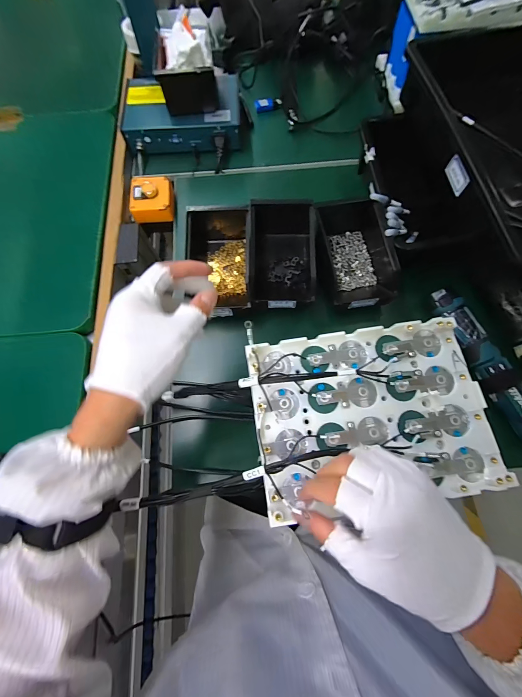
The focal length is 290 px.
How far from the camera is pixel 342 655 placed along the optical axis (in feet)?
0.879

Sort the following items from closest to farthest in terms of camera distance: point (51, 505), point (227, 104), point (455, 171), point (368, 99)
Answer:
point (51, 505), point (455, 171), point (227, 104), point (368, 99)

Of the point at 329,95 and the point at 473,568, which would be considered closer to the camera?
the point at 473,568

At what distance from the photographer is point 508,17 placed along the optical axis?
0.491 m

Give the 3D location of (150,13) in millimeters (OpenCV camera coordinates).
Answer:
(-219, -661, 572)

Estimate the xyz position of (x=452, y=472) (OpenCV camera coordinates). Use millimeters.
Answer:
(185, 120, 281)

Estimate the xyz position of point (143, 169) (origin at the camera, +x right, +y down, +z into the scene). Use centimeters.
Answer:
(-24.6, -37.5, 60.6)

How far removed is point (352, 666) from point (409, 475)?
0.193 m

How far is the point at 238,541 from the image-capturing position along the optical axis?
51.0cm

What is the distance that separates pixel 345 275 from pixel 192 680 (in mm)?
541

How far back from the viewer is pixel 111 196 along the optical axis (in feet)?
1.771

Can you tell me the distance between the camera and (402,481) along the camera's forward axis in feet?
0.676

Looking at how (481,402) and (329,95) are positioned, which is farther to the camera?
(329,95)

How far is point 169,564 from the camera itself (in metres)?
0.659

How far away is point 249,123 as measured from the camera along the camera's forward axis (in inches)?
24.91

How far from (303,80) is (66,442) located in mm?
949

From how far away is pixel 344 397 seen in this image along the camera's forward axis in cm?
30.7

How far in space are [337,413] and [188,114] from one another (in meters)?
0.634

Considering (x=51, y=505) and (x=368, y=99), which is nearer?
(x=51, y=505)

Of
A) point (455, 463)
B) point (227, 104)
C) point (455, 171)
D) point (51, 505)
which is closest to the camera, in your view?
point (51, 505)

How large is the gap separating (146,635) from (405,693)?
655 mm

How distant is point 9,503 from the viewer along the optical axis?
0.185 metres

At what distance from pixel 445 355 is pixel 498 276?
0.249m
